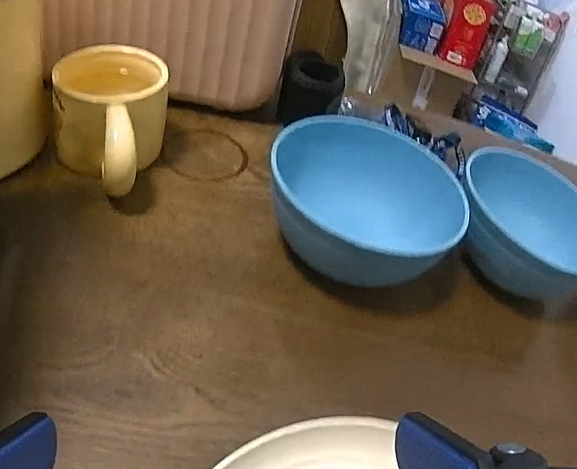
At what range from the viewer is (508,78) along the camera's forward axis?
203.4cm

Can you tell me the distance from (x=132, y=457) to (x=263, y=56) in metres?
0.356

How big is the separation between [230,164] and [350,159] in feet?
0.354

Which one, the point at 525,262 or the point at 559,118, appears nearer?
the point at 525,262

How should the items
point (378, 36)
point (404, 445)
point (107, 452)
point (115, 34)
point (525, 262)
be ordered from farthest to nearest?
point (378, 36)
point (115, 34)
point (525, 262)
point (107, 452)
point (404, 445)

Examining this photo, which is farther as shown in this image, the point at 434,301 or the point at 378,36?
the point at 378,36

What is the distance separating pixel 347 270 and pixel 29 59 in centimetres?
28.8

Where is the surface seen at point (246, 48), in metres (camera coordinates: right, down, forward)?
(-0.035, -0.170, 0.463)

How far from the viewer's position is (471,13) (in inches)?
67.46

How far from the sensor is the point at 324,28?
0.701m

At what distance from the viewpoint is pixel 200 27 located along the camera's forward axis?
45.1 cm

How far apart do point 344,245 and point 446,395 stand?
12.9cm

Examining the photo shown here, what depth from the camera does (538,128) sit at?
194.2cm

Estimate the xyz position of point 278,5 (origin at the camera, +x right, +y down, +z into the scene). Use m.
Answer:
(-0.005, -0.200, 0.435)

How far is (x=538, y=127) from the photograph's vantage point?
1.934 meters

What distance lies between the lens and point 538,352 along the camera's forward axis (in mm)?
392

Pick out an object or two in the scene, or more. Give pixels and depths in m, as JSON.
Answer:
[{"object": "yellow mug", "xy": [110, 114], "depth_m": 0.367}, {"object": "cream jug", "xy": [9, 25], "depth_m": 0.319}]

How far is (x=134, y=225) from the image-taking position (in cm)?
39.0
